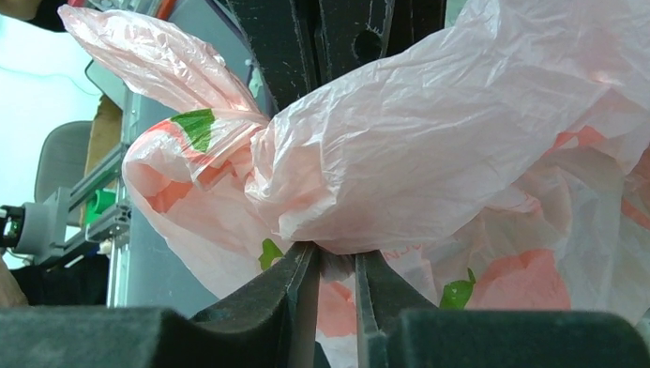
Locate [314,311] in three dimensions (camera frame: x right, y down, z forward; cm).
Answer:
(-0.3, 3.5, 11.2)

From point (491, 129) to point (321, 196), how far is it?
48mm

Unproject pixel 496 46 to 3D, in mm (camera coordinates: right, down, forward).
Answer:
(44, -35, 101)

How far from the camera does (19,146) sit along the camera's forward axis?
7.391ft

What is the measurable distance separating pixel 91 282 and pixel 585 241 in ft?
2.982

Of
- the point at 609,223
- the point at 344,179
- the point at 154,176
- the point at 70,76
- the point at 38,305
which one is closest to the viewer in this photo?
the point at 344,179

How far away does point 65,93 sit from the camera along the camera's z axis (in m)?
2.493

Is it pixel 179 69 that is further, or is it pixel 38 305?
pixel 38 305

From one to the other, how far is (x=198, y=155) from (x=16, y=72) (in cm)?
290.9

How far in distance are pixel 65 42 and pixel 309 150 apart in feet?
10.107

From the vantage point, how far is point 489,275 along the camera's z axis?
17.1 cm

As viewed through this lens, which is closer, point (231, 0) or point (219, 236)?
point (231, 0)

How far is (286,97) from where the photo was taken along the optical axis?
12.7cm

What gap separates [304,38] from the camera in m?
0.111

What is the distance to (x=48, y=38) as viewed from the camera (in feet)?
8.420

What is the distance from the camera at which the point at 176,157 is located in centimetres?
13.0

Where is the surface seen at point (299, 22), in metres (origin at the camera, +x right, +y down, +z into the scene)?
(-0.006, -0.042, 0.107)

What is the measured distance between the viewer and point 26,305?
803 mm

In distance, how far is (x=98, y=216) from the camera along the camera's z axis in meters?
0.758

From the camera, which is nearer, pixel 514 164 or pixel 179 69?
pixel 514 164

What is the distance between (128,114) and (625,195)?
849mm

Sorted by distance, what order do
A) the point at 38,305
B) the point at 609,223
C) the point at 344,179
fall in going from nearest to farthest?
the point at 344,179 < the point at 609,223 < the point at 38,305

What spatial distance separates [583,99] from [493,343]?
0.103 metres
